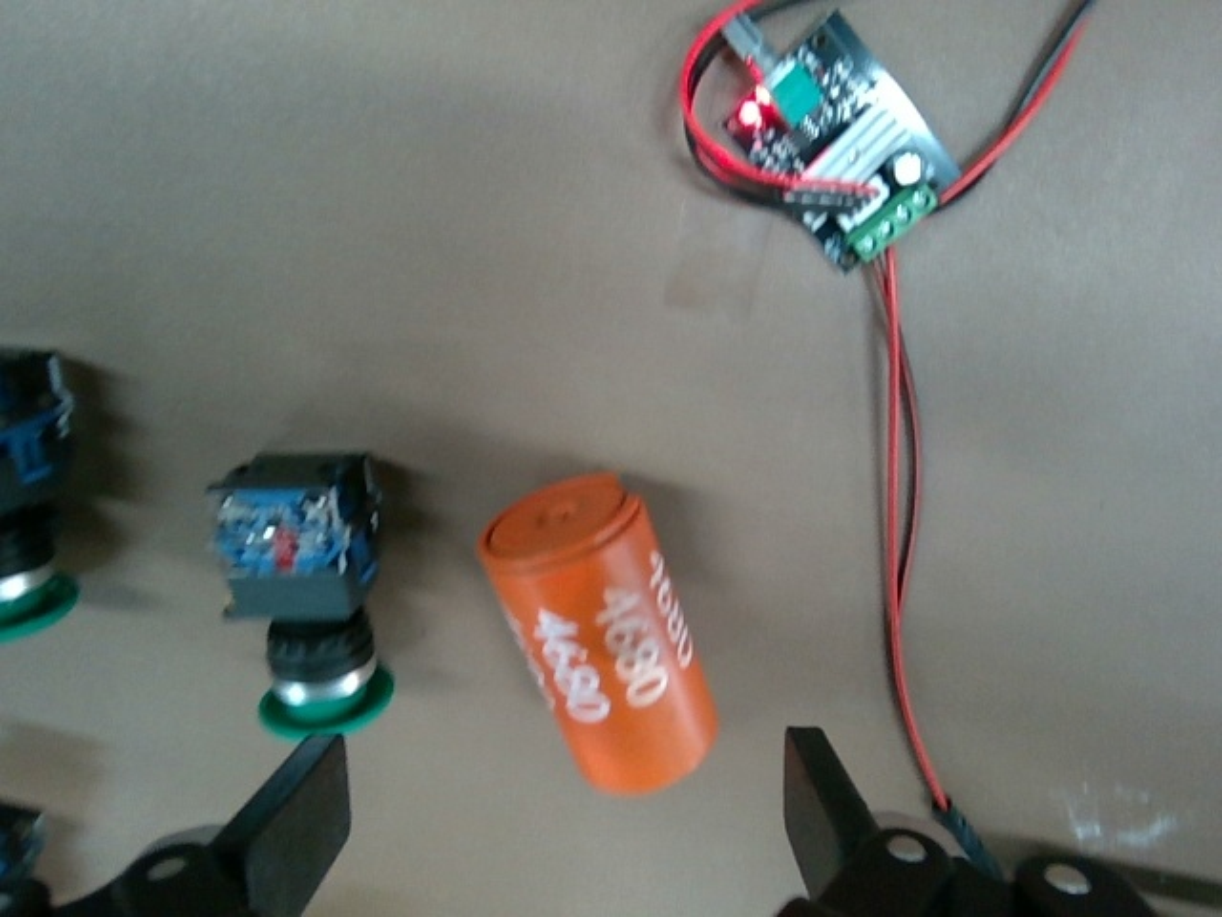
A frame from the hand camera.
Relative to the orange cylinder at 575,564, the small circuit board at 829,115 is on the right in the image.
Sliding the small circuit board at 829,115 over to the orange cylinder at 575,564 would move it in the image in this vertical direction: down.
